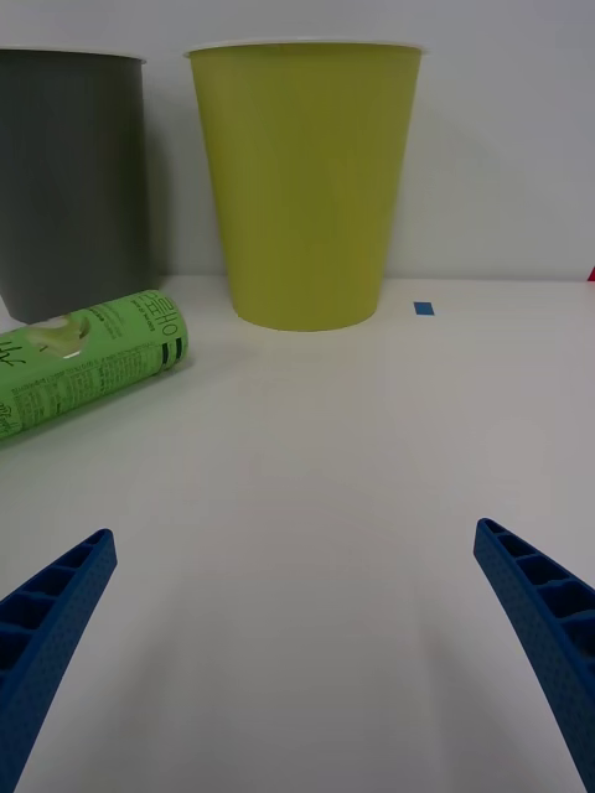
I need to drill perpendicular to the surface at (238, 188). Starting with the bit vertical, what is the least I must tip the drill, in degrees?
Approx. 83 degrees.
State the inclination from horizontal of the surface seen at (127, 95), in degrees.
Approx. 82 degrees.
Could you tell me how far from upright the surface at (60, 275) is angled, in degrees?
Approx. 0 degrees.
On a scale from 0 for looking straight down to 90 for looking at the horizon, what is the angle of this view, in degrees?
Approx. 59 degrees.
